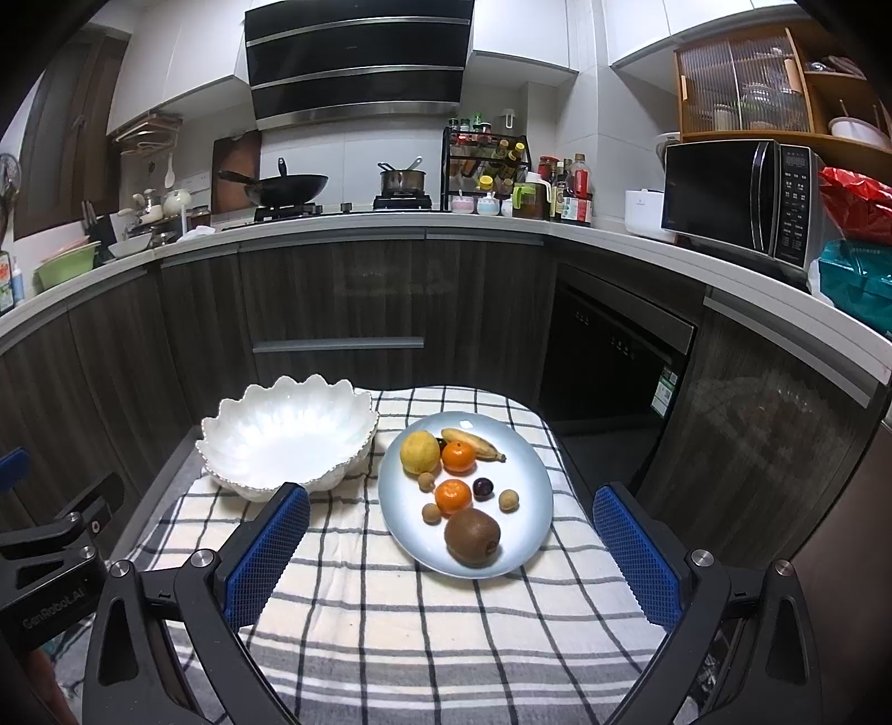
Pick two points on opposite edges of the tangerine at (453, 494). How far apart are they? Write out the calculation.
Actual size ≈ 4.6 cm
Edges: (436, 504), (469, 487)
Size in the image = √((469 - 436)² + (504 - 487)²) = 37 px
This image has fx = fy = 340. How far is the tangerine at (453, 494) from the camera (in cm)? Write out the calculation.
Depth = focal length · actual size / size in the image = 340 · 4.6 / 37 = 42.3 cm
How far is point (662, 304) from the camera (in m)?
0.53
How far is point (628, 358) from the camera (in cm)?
65.3
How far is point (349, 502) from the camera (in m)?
0.43
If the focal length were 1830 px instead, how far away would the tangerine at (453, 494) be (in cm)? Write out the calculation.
Depth = focal length · actual size / size in the image = 1830 · 4.6 / 37 = 227.5 cm
